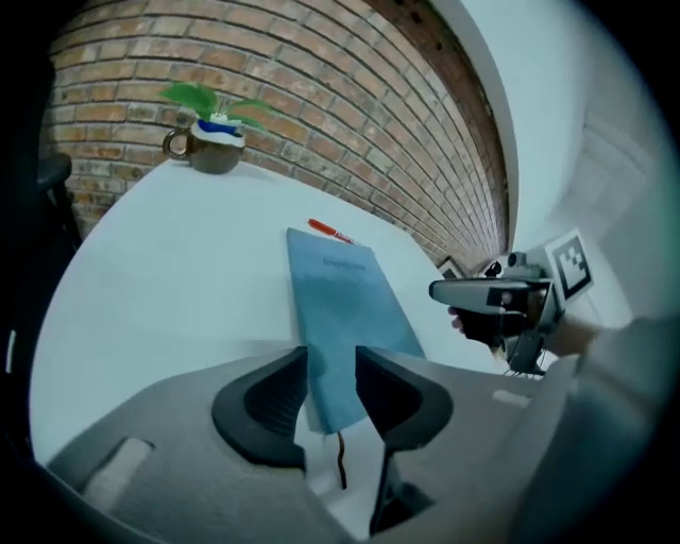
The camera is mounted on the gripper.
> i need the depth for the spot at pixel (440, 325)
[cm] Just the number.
28.3
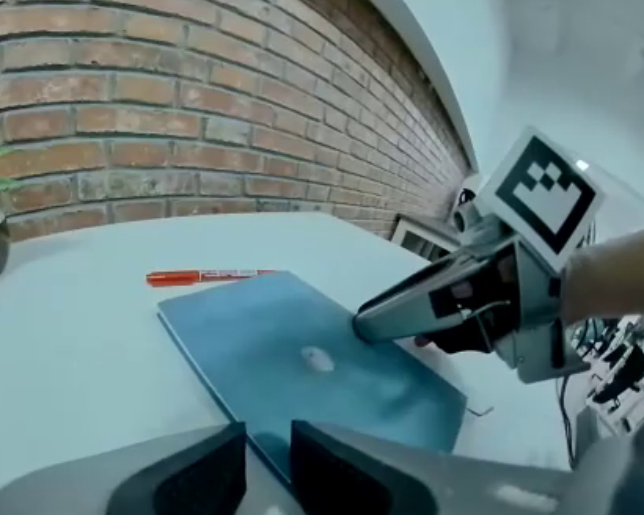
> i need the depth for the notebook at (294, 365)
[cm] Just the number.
14.2
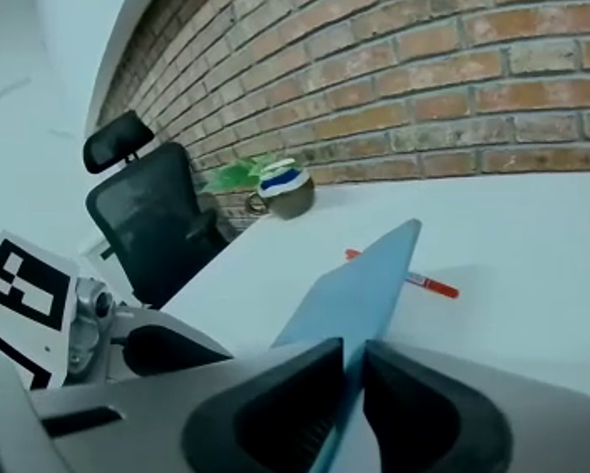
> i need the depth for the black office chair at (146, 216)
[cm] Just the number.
104.7
